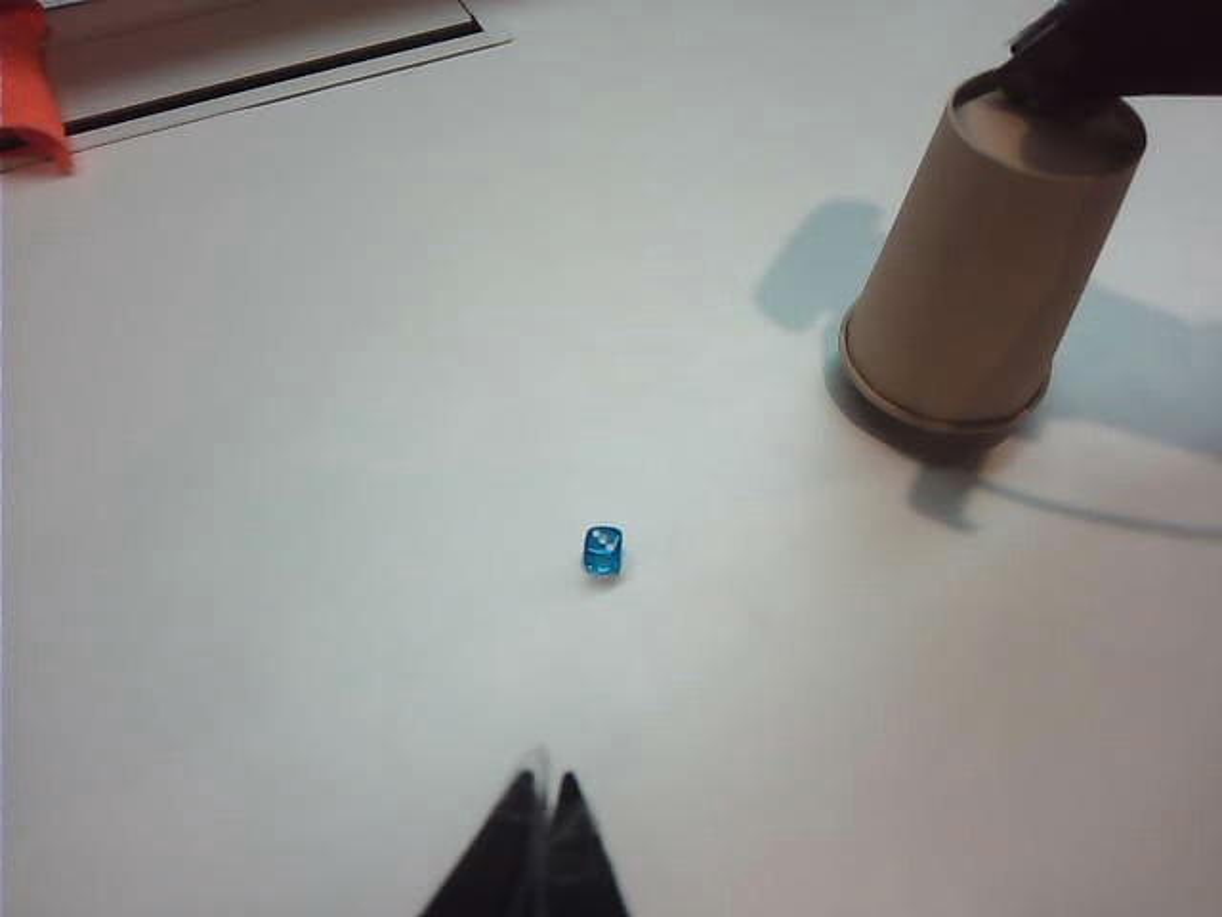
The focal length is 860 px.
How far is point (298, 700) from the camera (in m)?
0.253
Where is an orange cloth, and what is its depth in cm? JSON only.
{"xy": [29, 86], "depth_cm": 41.0}
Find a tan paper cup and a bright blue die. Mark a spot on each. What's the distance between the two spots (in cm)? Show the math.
Tan paper cup: pixel (984, 268), depth ≈ 25.3 cm
Bright blue die: pixel (606, 551), depth ≈ 26.7 cm
Gap in the image plane ≈ 13.9 cm
Depth gap = 26.7 - 25.3 = 1.4 cm
Total distance = √(gap in the image plane² + depth gap²) = √(13.9² + 1.4²) = 14.0 cm
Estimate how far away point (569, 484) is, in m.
0.297
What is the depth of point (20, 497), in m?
0.295
